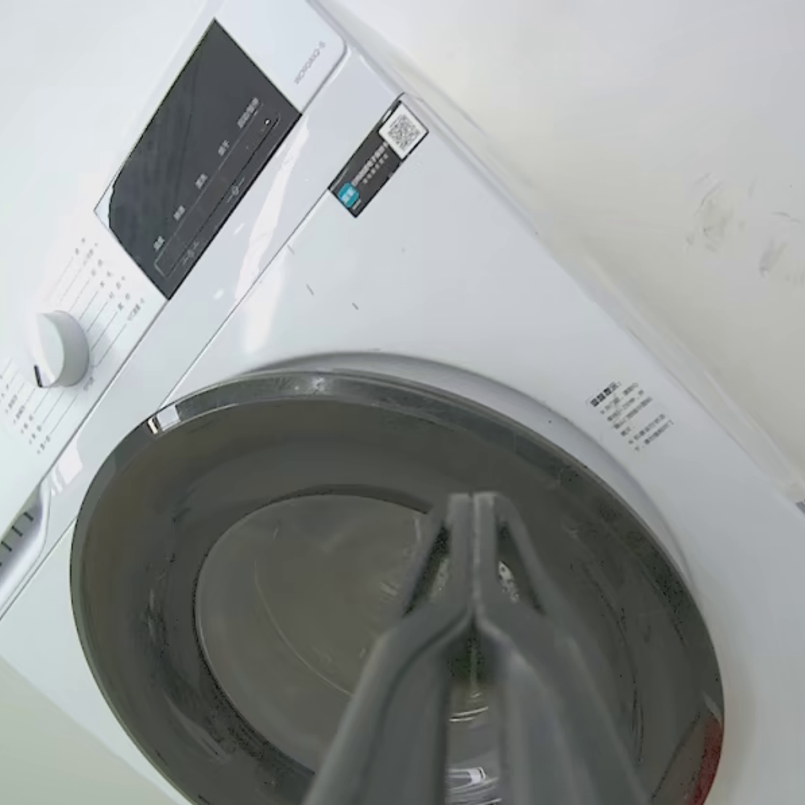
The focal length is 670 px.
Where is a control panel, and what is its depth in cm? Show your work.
Position in the image: (197, 154)
Endpoints: (127, 251), (257, 67)
Size in the image = sqrt((257 - 127)^2 + (251 - 67)^2) = 225 px
Actual size: about 14.9 cm
Depth = focal length * actual size / size in the image = 670 * 14.9 / 225 = 44.4 cm
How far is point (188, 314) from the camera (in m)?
0.450
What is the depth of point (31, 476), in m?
0.531
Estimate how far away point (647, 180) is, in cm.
89.4
